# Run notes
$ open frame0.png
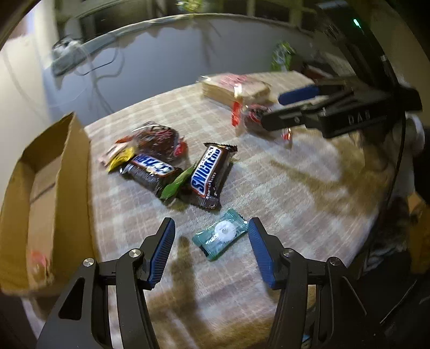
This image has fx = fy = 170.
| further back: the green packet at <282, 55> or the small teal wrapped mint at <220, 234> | the green packet |
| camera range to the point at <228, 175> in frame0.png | 17.8 cm |
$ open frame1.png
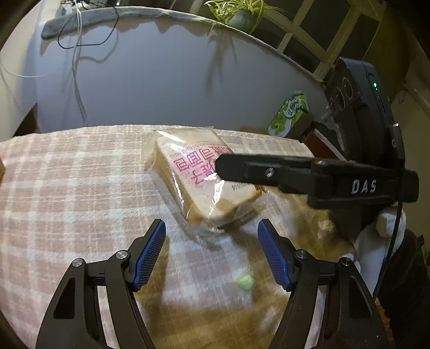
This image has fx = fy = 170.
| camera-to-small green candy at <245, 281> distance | 12.3 cm |
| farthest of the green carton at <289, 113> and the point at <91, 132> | the green carton at <289, 113> |
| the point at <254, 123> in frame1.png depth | 81.8 cm |
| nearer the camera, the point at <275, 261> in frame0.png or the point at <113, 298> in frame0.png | the point at <275, 261> in frame0.png |
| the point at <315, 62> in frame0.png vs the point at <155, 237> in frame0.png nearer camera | the point at <155, 237> in frame0.png |
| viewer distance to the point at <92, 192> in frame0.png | 16.8 cm |
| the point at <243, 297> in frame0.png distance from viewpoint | 10.6 cm |
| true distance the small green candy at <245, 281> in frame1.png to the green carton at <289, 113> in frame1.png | 81.1 cm |
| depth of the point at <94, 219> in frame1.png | 11.7 cm |
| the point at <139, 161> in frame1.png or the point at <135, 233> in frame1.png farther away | the point at <139, 161> in frame1.png |
